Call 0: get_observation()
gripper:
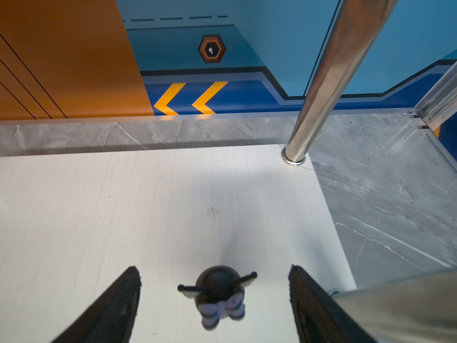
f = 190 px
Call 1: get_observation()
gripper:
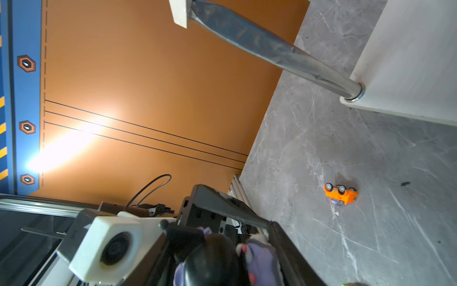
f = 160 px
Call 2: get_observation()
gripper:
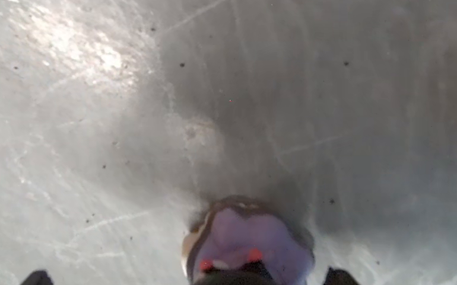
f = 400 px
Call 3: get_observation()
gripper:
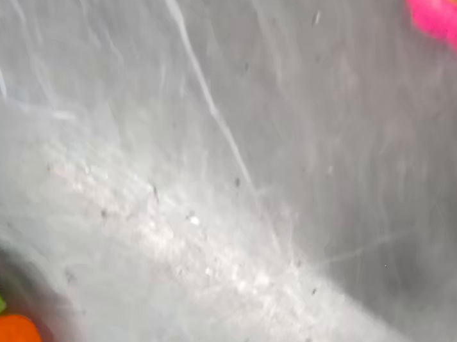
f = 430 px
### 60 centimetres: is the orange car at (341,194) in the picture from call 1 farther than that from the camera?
No

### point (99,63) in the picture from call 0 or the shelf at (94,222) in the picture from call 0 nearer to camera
The shelf at (94,222) in the picture from call 0

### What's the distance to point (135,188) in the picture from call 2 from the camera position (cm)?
11.7 centimetres

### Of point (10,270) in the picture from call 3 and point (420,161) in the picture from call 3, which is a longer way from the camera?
Point (10,270) in the picture from call 3

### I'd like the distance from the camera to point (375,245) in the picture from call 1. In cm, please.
23.7 centimetres

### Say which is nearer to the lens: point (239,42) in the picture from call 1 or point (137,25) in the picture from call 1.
Point (239,42) in the picture from call 1

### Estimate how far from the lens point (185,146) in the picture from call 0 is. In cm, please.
34.9 centimetres

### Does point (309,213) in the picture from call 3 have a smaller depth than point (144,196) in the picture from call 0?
Yes

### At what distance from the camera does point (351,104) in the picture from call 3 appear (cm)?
12.8 centimetres

